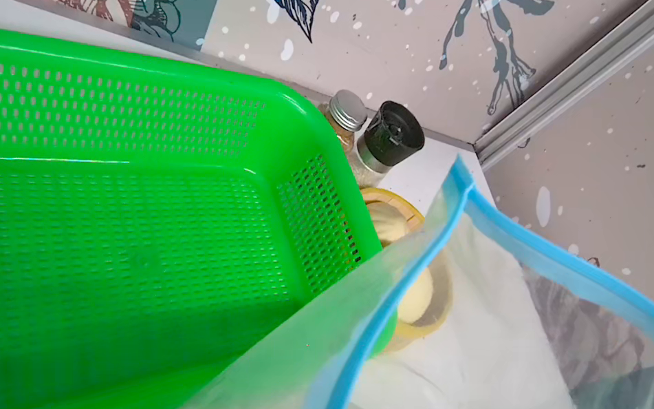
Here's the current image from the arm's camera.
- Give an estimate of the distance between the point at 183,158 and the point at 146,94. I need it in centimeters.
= 8.4
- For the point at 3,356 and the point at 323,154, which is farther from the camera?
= point at 323,154
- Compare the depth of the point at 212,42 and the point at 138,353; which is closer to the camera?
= point at 138,353
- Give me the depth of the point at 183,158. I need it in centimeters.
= 46.8
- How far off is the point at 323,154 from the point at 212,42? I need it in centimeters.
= 25.2
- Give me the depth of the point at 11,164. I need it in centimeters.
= 37.4
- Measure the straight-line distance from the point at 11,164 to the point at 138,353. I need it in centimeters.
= 17.9
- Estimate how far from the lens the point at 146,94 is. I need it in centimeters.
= 39.7
